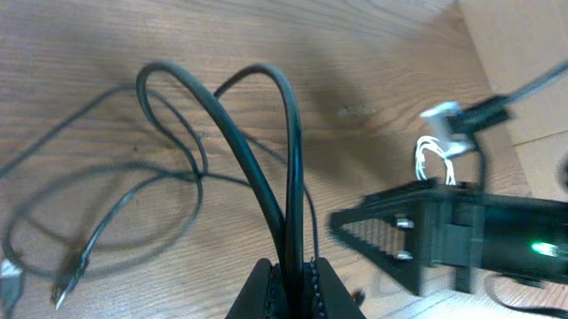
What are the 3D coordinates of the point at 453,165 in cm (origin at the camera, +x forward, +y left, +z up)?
(59.6, -32.6, -1.2)

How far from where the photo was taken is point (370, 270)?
1.387 ft

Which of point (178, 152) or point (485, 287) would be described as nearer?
point (178, 152)

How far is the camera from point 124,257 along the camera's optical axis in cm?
28.6

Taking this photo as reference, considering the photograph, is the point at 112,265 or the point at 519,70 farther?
the point at 519,70

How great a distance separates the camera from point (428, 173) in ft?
1.799

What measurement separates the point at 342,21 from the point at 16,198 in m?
0.508

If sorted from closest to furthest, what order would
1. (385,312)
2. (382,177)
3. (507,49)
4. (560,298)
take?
(385,312) < (382,177) < (560,298) < (507,49)

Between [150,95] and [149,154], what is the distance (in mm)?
65

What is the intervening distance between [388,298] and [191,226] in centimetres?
28.7

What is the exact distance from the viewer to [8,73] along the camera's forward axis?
0.281 m

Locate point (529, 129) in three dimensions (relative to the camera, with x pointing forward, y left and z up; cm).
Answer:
(72.5, -57.9, 7.0)

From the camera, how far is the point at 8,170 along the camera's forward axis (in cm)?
26.2

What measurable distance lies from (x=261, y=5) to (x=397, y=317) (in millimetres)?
481

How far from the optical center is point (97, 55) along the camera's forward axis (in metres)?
0.324

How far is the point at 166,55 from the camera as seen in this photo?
0.362 metres

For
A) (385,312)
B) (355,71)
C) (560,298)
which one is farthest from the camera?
(560,298)

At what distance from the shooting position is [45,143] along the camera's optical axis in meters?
0.280

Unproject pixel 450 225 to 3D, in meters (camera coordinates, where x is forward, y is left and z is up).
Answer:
(0.195, -0.105, -0.041)

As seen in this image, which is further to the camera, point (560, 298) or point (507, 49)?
point (507, 49)

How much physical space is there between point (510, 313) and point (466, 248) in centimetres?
52.4

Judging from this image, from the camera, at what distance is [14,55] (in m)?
0.287

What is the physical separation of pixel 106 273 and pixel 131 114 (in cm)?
15.4
